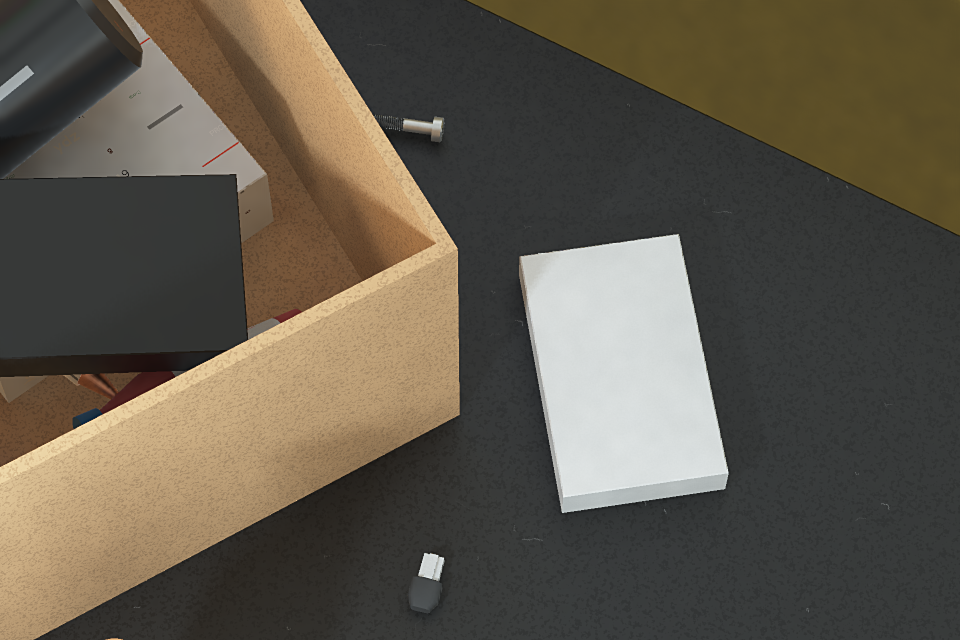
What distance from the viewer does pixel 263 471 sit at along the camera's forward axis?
156.8cm

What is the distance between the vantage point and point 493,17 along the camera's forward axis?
1.77 m

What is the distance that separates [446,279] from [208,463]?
16.5 centimetres

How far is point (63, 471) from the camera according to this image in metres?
1.43

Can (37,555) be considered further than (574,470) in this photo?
No

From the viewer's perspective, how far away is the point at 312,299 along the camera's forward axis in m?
1.68

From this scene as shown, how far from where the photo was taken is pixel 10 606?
1.54 meters

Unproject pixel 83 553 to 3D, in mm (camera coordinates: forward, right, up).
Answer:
(1530, -214, -126)

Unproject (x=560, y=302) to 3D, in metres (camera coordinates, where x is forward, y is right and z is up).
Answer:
(1.655, 0.047, 0.010)

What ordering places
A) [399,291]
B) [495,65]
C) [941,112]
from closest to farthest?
[399,291] < [495,65] < [941,112]

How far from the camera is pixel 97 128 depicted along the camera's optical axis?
1.66m

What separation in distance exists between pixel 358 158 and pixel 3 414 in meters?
0.28

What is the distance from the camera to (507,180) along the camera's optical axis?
171.9 cm

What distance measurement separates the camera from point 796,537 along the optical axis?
63.89 inches

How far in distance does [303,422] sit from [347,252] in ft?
0.58

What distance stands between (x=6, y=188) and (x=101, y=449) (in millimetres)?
187

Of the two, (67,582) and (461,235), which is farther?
(461,235)
